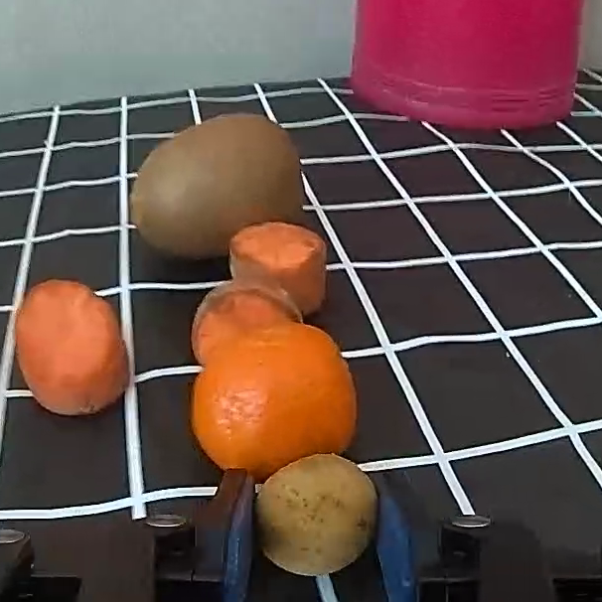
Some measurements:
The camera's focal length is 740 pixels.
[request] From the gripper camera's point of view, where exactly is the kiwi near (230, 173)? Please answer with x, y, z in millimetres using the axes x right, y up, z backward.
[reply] -28, 45, -241
